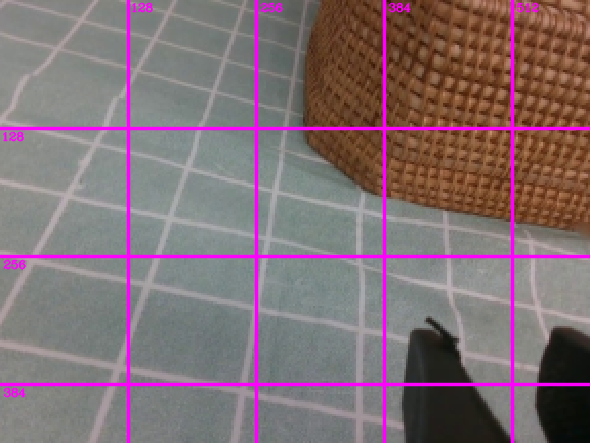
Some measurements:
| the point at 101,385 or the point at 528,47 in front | The point at 101,385. |
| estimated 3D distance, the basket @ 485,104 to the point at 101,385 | 0.213 meters. |
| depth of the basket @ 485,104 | 0.274 meters. |
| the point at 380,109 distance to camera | 0.287 meters. |
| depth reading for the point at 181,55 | 0.362 meters. |
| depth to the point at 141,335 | 0.216 meters. |
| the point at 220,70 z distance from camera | 0.361 meters. |
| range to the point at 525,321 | 0.275 meters. |
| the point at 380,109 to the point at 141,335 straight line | 0.162 meters. |
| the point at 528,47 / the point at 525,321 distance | 0.129 meters. |
